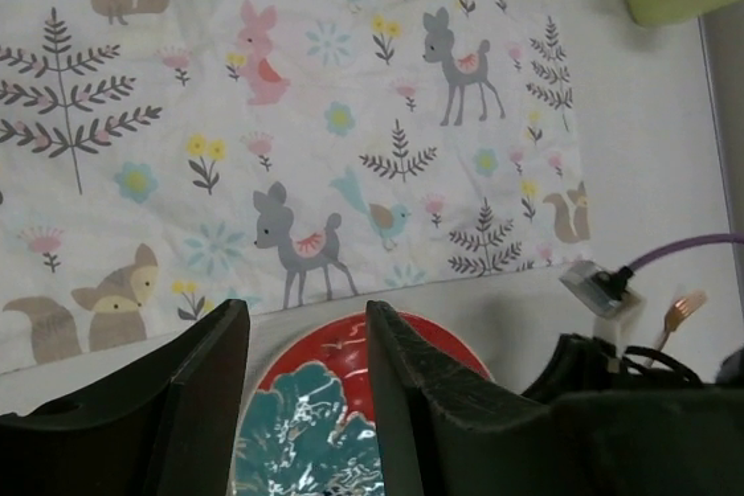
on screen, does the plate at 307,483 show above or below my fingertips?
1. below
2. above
1.
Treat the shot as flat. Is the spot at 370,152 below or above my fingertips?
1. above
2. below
1.
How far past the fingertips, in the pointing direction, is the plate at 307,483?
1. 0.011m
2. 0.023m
2.
